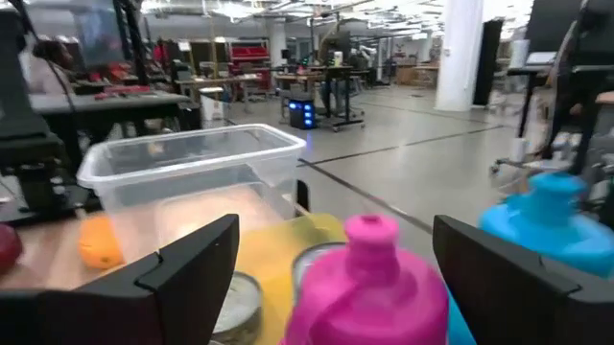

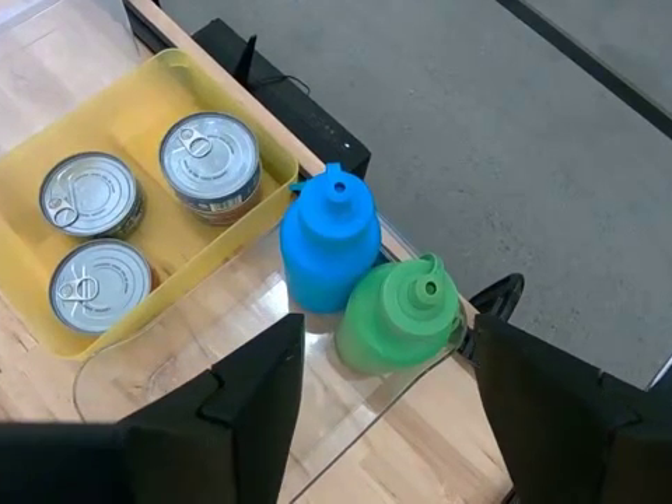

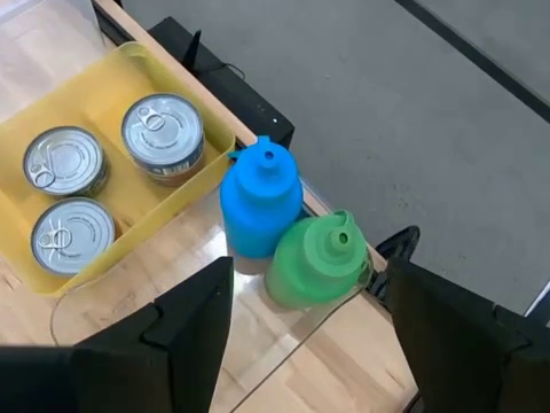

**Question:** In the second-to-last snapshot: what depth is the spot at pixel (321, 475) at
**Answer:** 1.3 feet

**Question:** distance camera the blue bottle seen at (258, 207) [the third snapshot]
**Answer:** 1.0 feet

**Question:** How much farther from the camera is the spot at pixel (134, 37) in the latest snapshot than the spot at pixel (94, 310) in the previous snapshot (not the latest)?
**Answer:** 0.4 feet

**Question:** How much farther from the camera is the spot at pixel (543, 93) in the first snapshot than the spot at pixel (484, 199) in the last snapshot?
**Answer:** 4.6 feet

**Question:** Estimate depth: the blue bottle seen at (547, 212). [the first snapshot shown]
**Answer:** 0.4 feet

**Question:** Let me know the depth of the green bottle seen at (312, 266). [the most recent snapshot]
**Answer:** 0.9 feet

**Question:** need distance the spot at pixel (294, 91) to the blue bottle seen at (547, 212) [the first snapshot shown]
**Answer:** 17.2 feet

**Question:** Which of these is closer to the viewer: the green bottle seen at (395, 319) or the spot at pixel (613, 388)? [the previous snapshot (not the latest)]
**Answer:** the spot at pixel (613, 388)

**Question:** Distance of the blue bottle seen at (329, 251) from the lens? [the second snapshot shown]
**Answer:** 1.0 feet

